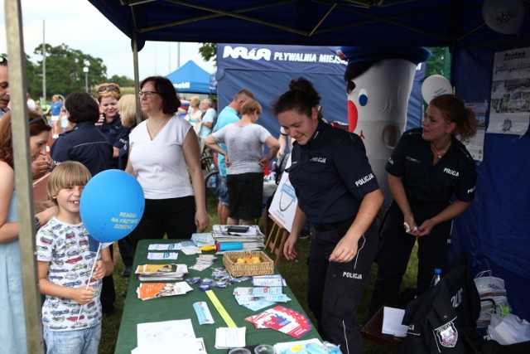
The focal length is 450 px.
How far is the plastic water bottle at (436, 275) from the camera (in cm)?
229.7
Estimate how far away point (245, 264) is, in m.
2.057
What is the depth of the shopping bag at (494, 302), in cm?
294.1
